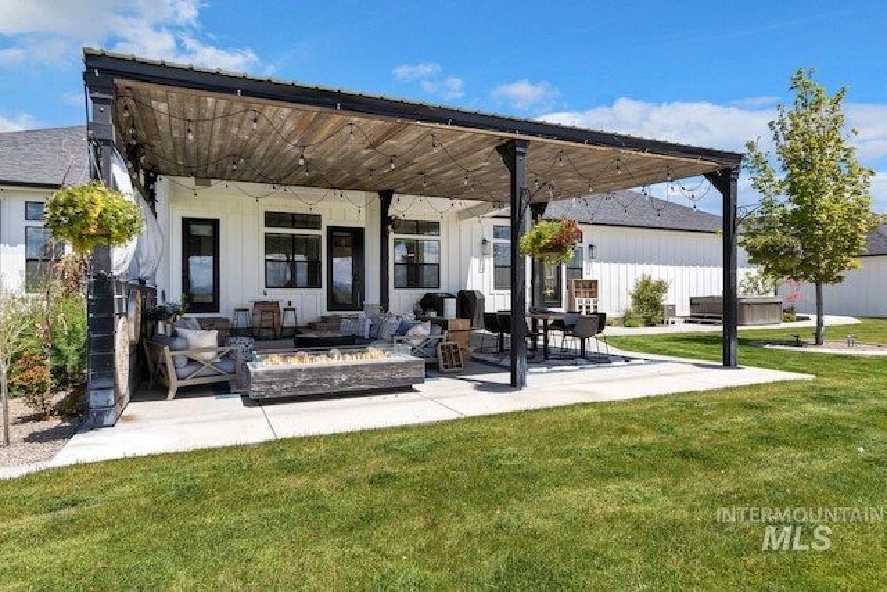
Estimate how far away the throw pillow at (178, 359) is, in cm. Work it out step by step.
Endpoints: (174, 335), (182, 367)
True size ≈ 36.6 cm
Size in the image = √((182 - 174)² + (367 - 335)²) = 33 px
Focal length ≈ 530 px
Depth = focal length × true size / size in the image = 530 × 36.6 / 33 = 587.8 cm
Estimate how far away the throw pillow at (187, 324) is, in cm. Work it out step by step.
Endpoints: (173, 323), (200, 326)
True size ≈ 35.7 cm
Size in the image = √((200 - 173)² + (326 - 323)²) = 27 px
Depth = focal length × true size / size in the image = 530 × 35.7 / 27 = 700.8 cm
